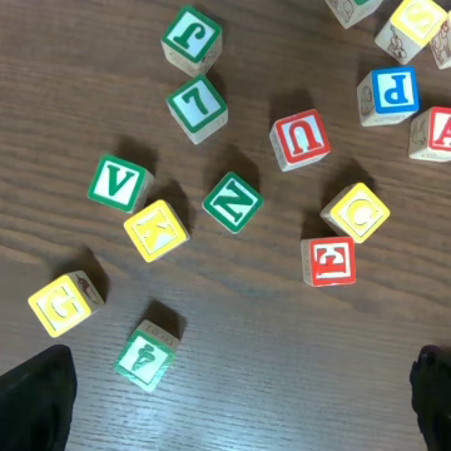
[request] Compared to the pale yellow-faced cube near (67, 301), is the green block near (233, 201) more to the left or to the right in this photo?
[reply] Right
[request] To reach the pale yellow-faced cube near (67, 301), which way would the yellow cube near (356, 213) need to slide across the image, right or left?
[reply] Left
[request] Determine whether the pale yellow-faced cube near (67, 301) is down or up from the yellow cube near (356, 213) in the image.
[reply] Down
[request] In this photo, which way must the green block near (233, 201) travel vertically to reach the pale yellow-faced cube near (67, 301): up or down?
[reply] Down
